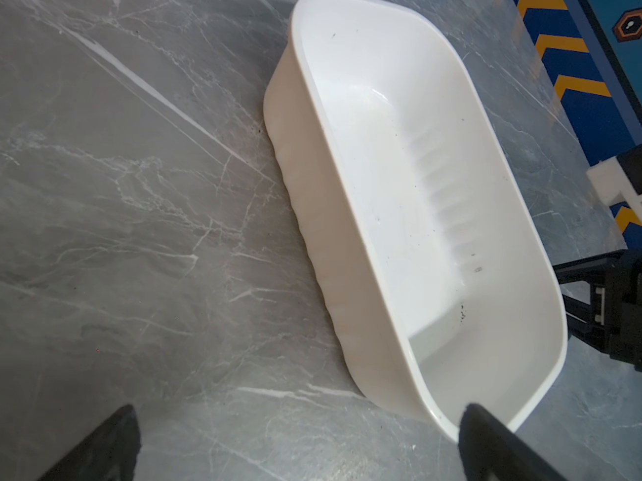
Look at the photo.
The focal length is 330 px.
Which one is farther, camera-wise: the spot at pixel (200, 373) or the spot at pixel (379, 441)?
=> the spot at pixel (379, 441)
Please tell me the depth of the spot at pixel (4, 281) as seen from the camera. (in metres)
=> about 0.126 m
Can you tell how far the spot at pixel (231, 271) is from the camera in metres?
=> about 0.180 m
How far back from the lens is the spot at pixel (152, 13) in metres?
=> about 0.196 m
How much distance separates the camera from the spot at pixel (271, 145) in metres?
=> about 0.218 m
How far into the scene is the spot at pixel (16, 253), counting from the camera in metres?
=> about 0.130 m
Could you work out the distance between the spot at pixel (231, 271) and the spot at pixel (200, 373) in metres?
=> about 0.050 m
